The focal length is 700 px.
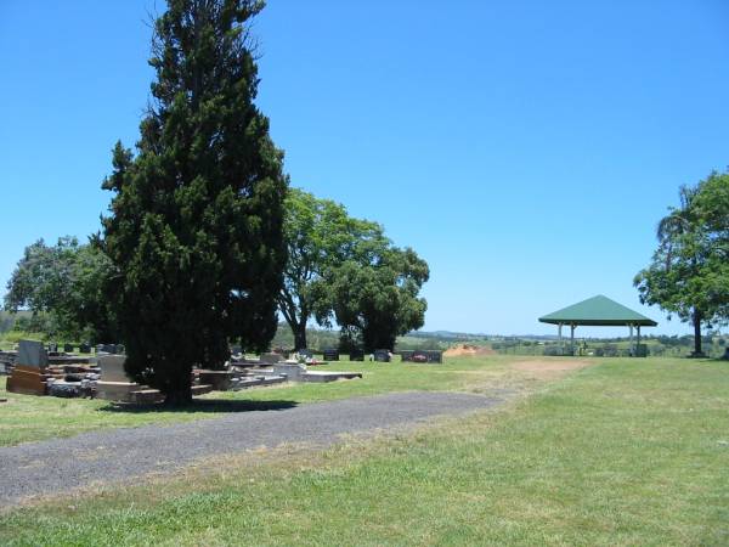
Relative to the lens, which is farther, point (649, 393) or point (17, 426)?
point (649, 393)

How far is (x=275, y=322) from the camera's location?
16312 mm

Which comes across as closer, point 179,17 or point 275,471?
point 275,471

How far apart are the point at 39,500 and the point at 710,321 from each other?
43.2 m

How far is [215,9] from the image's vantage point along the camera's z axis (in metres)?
16.9

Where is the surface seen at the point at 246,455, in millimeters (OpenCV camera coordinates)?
(-1499, 2299, 8852)

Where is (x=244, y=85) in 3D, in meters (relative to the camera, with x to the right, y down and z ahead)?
(-2.80, -4.39, 16.36)

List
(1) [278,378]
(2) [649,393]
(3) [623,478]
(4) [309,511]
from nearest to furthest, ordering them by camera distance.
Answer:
1. (4) [309,511]
2. (3) [623,478]
3. (2) [649,393]
4. (1) [278,378]

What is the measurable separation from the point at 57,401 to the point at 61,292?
3042cm

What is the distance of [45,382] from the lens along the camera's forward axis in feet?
61.5

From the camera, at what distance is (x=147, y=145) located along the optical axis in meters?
16.7

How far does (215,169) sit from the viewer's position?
52.6 ft

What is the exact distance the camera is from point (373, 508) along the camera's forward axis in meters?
6.36

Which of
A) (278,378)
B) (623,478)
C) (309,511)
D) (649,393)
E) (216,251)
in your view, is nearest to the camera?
(309,511)

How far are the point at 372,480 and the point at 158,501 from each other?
2253 millimetres

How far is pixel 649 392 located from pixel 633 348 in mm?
33747

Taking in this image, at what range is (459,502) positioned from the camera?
6.65 metres

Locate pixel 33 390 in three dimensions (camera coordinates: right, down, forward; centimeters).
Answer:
(-885, 314, 1870)

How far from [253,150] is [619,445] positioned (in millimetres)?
10343

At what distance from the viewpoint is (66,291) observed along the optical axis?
147ft

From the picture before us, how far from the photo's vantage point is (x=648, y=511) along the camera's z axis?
6.45m

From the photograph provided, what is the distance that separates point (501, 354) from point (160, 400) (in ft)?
131
